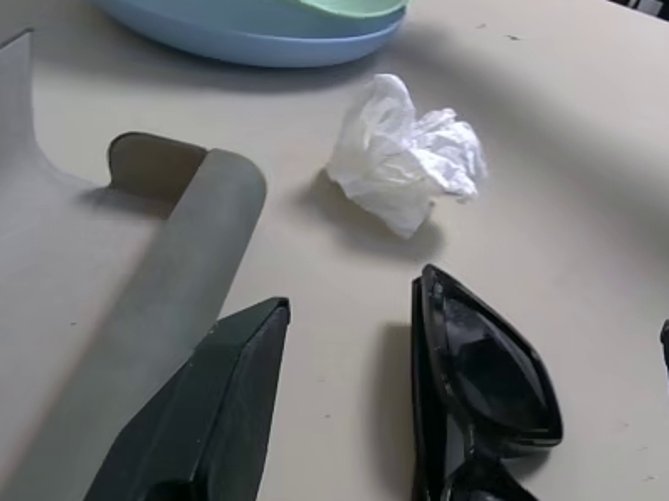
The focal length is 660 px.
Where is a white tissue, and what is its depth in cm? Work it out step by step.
Pixel: (394, 162)
Endpoints: (347, 114), (463, 201)
Size in the image = √((463 - 347)² + (201 - 114)²) = 145 px
Physical size ≈ 5.9 cm
Distance = focal length · physical size / size in the image = 660 · 5.9 / 145 = 26.9 cm
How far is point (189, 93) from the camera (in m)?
0.319
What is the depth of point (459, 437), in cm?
17.6
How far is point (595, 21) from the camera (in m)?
0.606
